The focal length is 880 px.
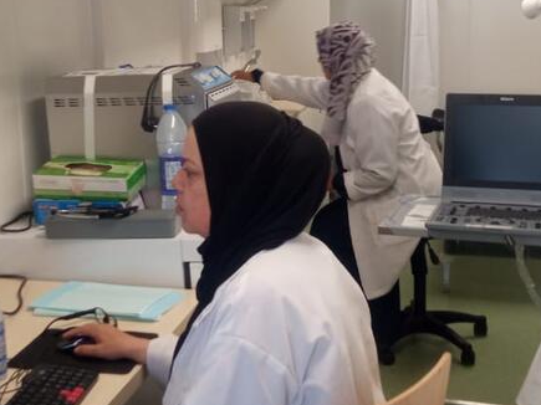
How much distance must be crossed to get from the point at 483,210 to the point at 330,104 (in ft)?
2.97

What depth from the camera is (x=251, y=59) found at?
4.40 m

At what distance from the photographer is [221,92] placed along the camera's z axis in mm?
2518

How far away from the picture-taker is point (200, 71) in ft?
8.08

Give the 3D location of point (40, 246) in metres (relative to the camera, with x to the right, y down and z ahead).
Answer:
(-0.56, 0.11, 2.18)

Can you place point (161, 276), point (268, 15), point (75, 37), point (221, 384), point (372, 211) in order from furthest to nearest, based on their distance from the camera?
point (268, 15) > point (372, 211) > point (75, 37) > point (161, 276) > point (221, 384)

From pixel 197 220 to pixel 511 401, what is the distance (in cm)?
199

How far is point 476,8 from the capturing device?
480cm

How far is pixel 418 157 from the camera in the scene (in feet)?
10.6

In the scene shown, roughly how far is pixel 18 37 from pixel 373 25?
298 centimetres

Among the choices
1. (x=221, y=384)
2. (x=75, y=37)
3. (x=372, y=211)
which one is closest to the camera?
(x=221, y=384)

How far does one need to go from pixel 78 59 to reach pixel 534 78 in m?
2.97

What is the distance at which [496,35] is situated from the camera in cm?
481

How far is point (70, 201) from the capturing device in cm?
228

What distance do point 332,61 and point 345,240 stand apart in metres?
0.67

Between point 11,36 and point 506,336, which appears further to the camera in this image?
point 506,336

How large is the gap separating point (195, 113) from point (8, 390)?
1.00 m

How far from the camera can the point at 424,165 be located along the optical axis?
327 centimetres

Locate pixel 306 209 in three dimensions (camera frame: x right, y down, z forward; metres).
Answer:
(0.06, 0.01, 1.47)

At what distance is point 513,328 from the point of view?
3741mm

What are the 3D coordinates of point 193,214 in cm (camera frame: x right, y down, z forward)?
(-13, 2, 151)

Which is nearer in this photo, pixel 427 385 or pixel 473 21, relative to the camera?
pixel 427 385

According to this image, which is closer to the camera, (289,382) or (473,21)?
(289,382)
